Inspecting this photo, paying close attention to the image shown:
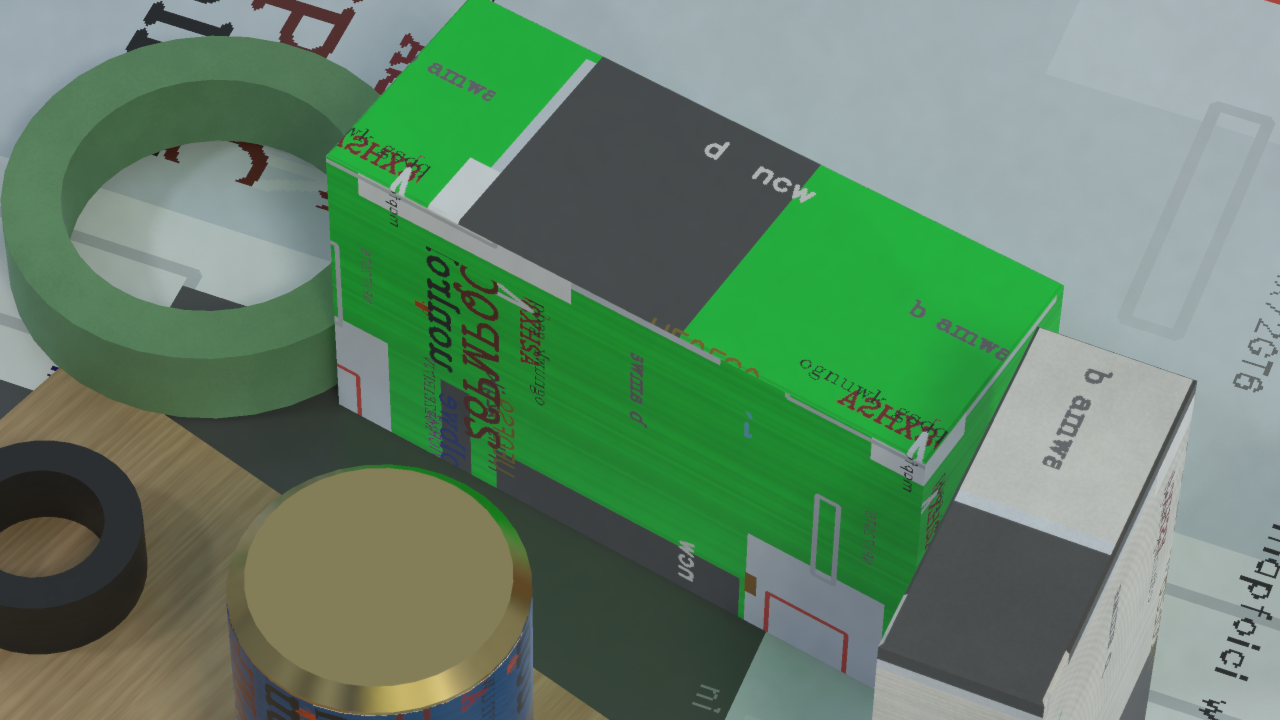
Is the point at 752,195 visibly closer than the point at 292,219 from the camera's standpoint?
Yes

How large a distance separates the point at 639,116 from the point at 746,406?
0.267ft

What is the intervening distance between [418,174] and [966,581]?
0.709 feet

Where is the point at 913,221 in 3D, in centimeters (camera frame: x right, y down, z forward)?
(6.4, -3.2, 122.9)

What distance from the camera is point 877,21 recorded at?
55.02 inches

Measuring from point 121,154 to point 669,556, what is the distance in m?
0.191

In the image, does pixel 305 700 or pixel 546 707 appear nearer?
pixel 305 700

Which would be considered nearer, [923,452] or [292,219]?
[923,452]

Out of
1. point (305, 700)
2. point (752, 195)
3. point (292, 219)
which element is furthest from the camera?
point (292, 219)

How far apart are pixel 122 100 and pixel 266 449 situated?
0.104 meters

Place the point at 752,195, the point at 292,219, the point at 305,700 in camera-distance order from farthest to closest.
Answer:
1. the point at 292,219
2. the point at 752,195
3. the point at 305,700

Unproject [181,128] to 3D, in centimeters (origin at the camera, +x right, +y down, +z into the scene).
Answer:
(-11.9, -6.0, 136.1)

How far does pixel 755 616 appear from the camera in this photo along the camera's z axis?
1.272 meters

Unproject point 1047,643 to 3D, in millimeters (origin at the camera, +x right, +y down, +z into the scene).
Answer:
(83, 58, 1069)

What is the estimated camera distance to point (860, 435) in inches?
46.95

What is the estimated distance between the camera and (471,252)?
1.233 meters

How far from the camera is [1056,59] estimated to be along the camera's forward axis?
4.560 feet

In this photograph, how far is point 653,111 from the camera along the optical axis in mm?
1249

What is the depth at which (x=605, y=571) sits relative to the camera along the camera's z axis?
128.5cm

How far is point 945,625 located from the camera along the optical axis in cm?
107.2

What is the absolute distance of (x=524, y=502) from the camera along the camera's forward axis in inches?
51.05

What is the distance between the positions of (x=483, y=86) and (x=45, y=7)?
190 millimetres

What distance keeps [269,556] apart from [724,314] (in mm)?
136
